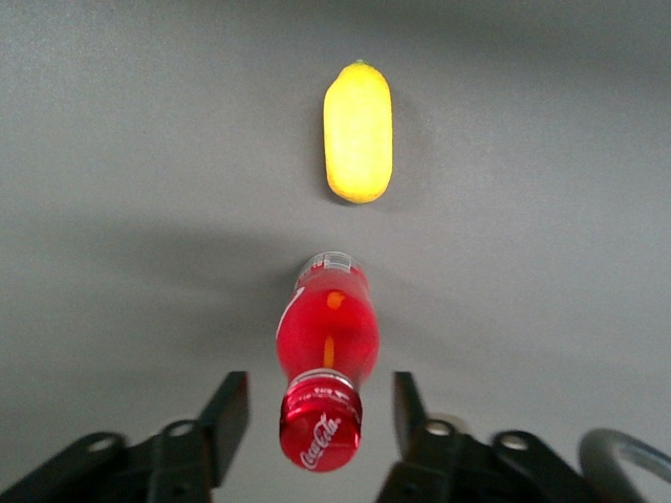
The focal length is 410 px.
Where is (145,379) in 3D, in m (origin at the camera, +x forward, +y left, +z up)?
(0.304, 0.148, -0.097)

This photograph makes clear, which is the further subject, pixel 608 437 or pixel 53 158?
pixel 608 437

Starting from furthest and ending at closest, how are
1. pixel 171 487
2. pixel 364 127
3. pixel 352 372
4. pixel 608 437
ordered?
pixel 608 437
pixel 364 127
pixel 352 372
pixel 171 487

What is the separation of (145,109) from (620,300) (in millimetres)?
369

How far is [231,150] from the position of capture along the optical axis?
0.905 feet

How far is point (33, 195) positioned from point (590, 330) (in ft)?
1.373

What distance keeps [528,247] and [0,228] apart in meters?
0.377

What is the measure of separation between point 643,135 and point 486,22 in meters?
0.137

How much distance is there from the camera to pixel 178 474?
0.081 m

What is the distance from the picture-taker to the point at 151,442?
0.104 metres

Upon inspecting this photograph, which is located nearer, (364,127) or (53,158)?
(364,127)

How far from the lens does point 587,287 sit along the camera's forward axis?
0.300 metres

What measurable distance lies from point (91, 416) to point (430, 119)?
0.336 m

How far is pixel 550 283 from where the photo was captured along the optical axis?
0.981 ft

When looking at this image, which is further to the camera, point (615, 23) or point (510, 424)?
point (510, 424)

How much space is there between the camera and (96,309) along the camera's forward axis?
0.294 metres

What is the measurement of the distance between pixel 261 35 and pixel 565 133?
0.716ft

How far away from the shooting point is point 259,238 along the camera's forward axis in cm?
28.7

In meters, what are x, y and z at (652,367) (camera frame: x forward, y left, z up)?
(0.314, -0.245, -0.090)

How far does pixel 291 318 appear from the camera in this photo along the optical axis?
0.183 m

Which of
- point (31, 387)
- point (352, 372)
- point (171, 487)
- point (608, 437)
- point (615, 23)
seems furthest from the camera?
point (608, 437)

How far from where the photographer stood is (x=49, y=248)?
0.285 meters

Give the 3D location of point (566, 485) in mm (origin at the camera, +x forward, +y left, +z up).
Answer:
(82, -47, -48)
